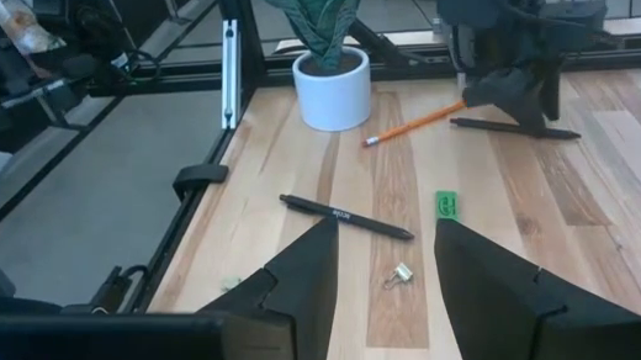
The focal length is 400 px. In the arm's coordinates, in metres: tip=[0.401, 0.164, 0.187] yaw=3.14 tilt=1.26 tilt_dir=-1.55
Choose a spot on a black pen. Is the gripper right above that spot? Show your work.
Black pen: at (297, 204)
Spot straight below the gripper: below the image
Gap right in the image ≈ -0.078 m
Gap up in the image ≈ 0.219 m
Image right, in the arm's axes = (cos(yaw), sin(yaw)) = (cos(3.14), sin(3.14)) = (-1.000, 0.002)
Image up, in the arm's axes = (-sin(yaw), cos(yaw)) = (-0.002, -1.000)
Move = gap right × image right + gap up × image up = -0.078 × (-1.000, 0.002) + 0.219 × (-0.002, -1.000) = (0.078, -0.219) m
Goal = tip + move = (0.401, 0.164) + (0.078, -0.219) = (0.479, -0.055) m
Distance to move = √(0.078² + (-0.219)²) = 0.232 m
Lined up (within 0.02 m)? 0.232 ≥ 0.02, so no
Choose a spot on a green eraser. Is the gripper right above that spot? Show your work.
Green eraser: at (445, 196)
Spot straight below the gripper: below the image
Gap right in the image ≈ 0.070 m
Gap up in the image ≈ 0.216 m
Image right, in the arm's axes = (cos(yaw), sin(yaw)) = (cos(3.14), sin(3.14)) = (-1.000, 0.002)
Image up, in the arm's axes = (-sin(yaw), cos(yaw)) = (-0.002, -1.000)
Move = gap right × image right + gap up × image up = 0.070 × (-1.000, 0.002) + 0.216 × (-0.002, -1.000) = (-0.070, -0.216) m
Goal = tip + move = (0.401, 0.164) + (-0.070, -0.216) = (0.331, -0.052) m
Distance to move = √((-0.070)² + (-0.216)²) = 0.227 m
Lined up (within 0.02 m)? 0.227 ≥ 0.02, so no
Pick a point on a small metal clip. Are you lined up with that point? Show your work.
Small metal clip: at (402, 274)
Spot straight below the gripper: below the image
Gap right in the image ≈ 0.019 m
Gap up in the image ≈ 0.130 m
Image right, in the arm's axes = (cos(yaw), sin(yaw)) = (cos(3.14), sin(3.14)) = (-1.000, 0.002)
Image up, in the arm's axes = (-sin(yaw), cos(yaw)) = (-0.002, -1.000)
Move = gap right × image right + gap up × image up = 0.019 × (-1.000, 0.002) + 0.130 × (-0.002, -1.000) = (-0.019, -0.130) m
Goal = tip + move = (0.401, 0.164) + (-0.019, -0.130) = (0.382, 0.034) m
Distance to move = √((-0.019)² + (-0.130)²) = 0.131 m
Lined up (within 0.02 m)? 0.131 ≥ 0.02, so no
